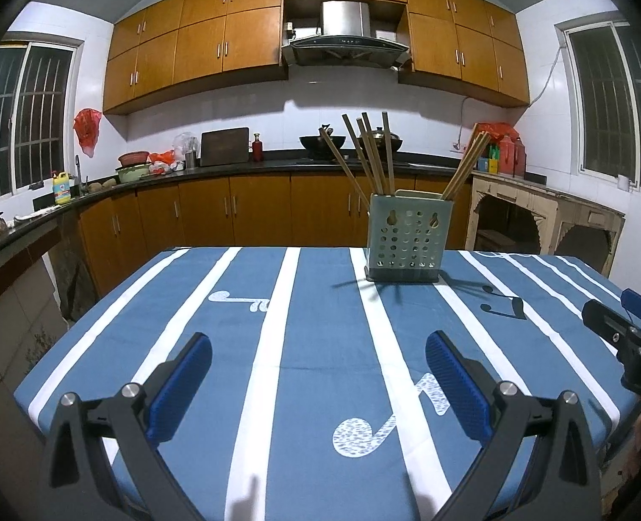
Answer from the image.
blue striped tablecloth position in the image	[321, 325]
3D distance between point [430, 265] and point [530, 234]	144.3 cm
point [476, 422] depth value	6.3 cm
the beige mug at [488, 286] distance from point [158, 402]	not in this picture
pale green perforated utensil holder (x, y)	[409, 236]
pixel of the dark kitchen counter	[236, 166]
